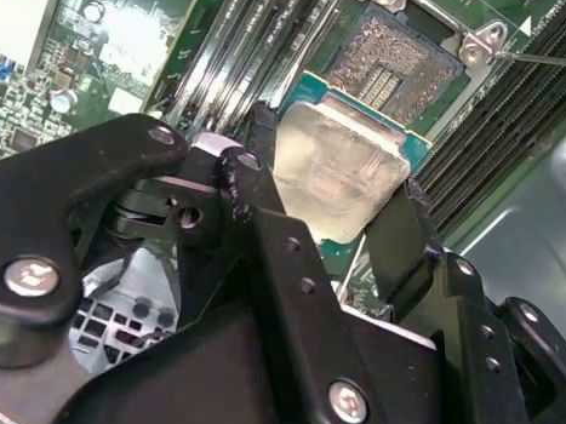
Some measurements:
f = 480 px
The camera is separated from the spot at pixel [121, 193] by 4 inches.
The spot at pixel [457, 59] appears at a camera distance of 8 inches.
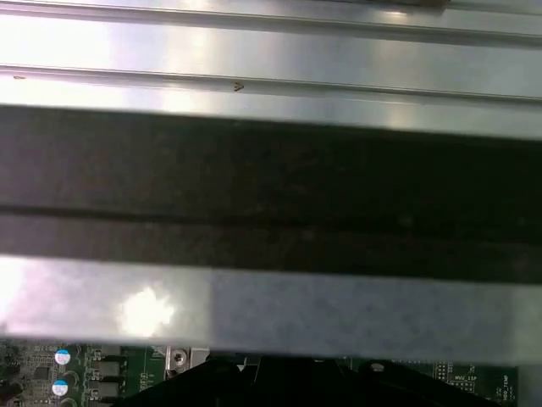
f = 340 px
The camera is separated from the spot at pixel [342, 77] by 8 inches.
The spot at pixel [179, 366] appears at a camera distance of 7 inches.
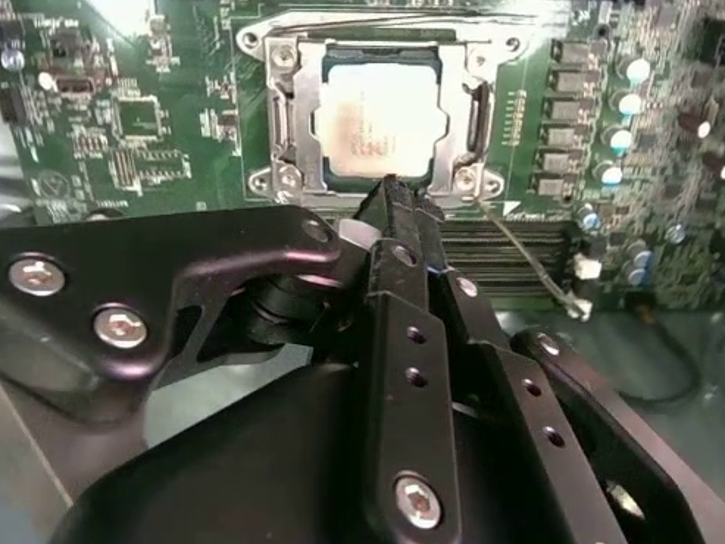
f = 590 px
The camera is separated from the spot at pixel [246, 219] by 4 inches.
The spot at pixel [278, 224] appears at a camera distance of 4 inches.
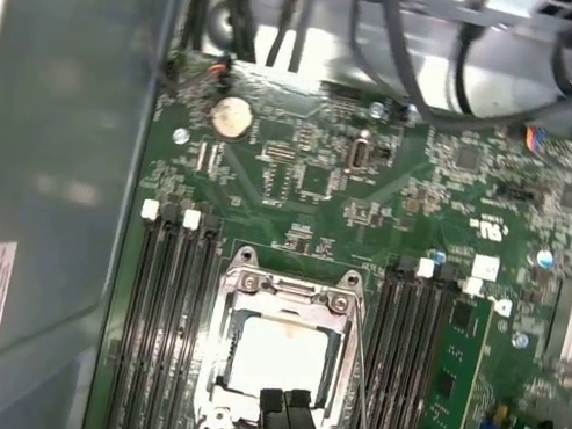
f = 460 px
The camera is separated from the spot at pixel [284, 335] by 9 inches.
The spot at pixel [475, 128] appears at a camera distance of 9 inches.
